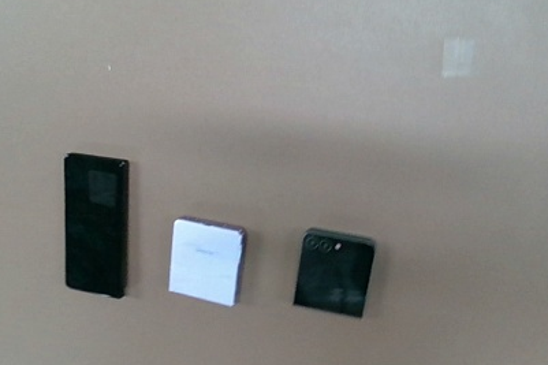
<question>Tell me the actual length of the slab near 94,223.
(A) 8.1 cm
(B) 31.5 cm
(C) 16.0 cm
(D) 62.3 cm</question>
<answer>(C)</answer>
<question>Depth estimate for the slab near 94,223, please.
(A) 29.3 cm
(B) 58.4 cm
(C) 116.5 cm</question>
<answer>(B)</answer>
